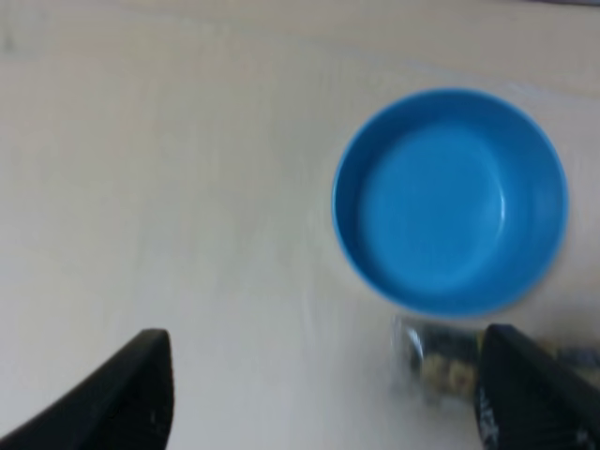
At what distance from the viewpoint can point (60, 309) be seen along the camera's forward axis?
29.5 centimetres

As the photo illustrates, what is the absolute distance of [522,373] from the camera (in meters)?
0.10

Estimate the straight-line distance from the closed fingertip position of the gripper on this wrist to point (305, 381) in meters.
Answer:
0.16

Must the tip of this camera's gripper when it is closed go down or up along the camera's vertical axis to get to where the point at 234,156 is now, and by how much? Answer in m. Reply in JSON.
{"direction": "up", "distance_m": 0.069}

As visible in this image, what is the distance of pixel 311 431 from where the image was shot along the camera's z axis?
0.910ft

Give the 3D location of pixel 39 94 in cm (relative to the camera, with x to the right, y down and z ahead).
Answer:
(-14.2, -7.2, 30.7)

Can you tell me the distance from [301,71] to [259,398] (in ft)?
0.57

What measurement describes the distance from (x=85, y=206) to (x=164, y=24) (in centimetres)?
10.7

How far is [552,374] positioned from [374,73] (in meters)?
0.24

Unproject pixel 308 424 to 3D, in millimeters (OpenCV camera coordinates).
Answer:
(2, 95, 278)

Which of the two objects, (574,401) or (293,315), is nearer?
(574,401)

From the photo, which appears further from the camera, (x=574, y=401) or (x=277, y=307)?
(x=277, y=307)

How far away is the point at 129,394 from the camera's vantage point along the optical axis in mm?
97

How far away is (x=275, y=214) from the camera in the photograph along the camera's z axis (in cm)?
29.8

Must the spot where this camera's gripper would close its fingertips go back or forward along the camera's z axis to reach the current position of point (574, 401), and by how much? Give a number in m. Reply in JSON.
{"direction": "back", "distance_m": 0.035}

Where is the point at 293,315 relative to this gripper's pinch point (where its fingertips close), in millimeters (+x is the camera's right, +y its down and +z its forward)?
(-9, 14, 163)

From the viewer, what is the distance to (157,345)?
0.368ft

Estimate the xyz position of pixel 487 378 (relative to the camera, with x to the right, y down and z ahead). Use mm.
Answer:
(37, 30, 116)

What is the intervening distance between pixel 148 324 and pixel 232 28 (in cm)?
16.5

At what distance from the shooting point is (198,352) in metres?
0.29

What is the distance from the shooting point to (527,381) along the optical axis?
9.8cm

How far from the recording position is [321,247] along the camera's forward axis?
11.62 inches

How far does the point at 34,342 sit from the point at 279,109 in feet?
0.57

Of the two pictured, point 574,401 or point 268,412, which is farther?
point 268,412
